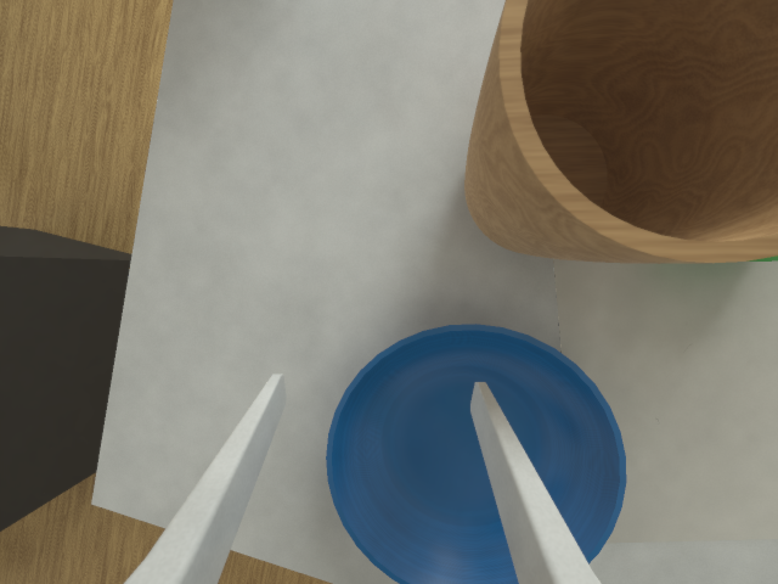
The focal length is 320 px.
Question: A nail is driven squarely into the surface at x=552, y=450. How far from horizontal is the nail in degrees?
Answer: 66

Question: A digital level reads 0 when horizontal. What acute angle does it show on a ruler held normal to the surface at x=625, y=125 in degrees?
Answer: 5

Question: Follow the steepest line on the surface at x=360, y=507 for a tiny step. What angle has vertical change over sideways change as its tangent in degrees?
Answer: 47

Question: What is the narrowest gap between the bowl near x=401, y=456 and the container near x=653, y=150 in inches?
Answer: 1.4

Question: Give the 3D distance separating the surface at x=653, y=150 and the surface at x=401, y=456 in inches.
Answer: 7.7

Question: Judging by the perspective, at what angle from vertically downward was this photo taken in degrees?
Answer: 7

